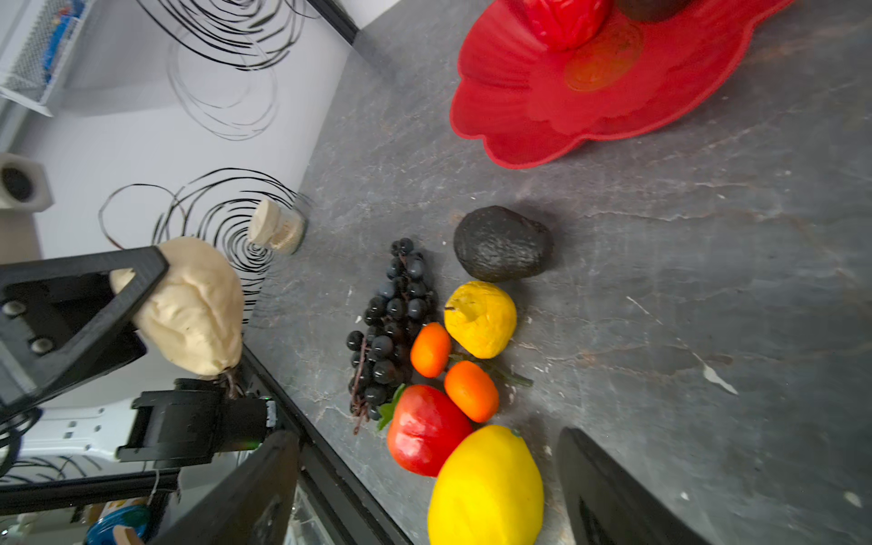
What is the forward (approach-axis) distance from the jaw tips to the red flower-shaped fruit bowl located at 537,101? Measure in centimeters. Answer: Roughly 27.2 centimeters
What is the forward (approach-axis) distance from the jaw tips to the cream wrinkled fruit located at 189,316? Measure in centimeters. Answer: Roughly 9.2 centimeters
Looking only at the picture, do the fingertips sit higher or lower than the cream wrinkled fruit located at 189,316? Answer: Lower
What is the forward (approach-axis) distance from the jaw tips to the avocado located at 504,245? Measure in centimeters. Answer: Roughly 13.9 centimeters
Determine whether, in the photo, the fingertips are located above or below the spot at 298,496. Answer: Above
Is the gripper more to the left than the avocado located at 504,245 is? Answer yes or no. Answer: Yes
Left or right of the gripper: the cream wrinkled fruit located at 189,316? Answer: Left
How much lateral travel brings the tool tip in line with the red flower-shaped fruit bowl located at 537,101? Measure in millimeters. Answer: Right: 112 millimeters
